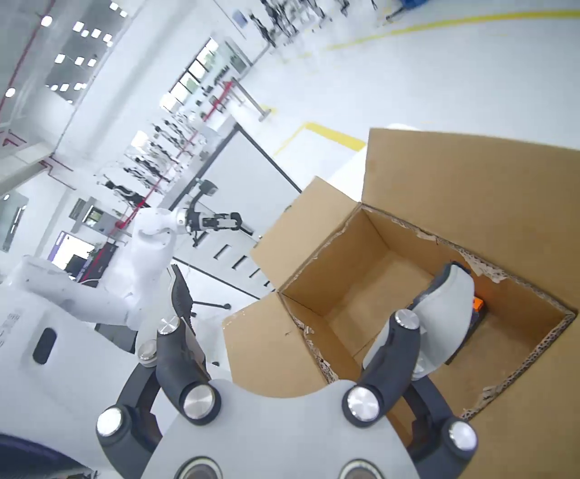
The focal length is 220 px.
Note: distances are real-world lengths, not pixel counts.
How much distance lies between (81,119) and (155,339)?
6.034 m

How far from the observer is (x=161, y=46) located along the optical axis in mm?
3985

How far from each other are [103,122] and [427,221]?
5.897 meters

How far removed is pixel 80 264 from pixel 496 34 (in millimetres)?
5981

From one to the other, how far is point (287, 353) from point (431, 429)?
0.894 ft

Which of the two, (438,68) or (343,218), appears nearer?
(343,218)

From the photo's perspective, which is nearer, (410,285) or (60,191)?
(410,285)

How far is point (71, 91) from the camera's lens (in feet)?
12.605

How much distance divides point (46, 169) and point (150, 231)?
18.504ft

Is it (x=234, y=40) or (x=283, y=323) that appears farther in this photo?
(x=234, y=40)

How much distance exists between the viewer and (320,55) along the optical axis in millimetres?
3230

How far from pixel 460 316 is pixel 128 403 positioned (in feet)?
0.384

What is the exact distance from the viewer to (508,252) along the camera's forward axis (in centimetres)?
21.7

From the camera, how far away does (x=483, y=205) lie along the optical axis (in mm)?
224

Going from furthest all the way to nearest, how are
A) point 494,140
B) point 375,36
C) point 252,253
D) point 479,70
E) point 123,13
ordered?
point 123,13 → point 375,36 → point 479,70 → point 252,253 → point 494,140

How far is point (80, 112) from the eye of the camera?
13.042 feet

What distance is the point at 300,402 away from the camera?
0.061 meters

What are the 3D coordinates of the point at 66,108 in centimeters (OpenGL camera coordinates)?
(-417.8, 259.1, -392.7)

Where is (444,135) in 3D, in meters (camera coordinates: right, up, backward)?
(0.174, 0.117, -0.235)

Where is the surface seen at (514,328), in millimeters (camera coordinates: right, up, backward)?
(321, -118, -297)

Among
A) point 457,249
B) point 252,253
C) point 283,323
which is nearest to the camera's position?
point 457,249

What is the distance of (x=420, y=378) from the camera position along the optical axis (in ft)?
0.262

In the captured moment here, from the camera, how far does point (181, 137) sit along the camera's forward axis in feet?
14.809
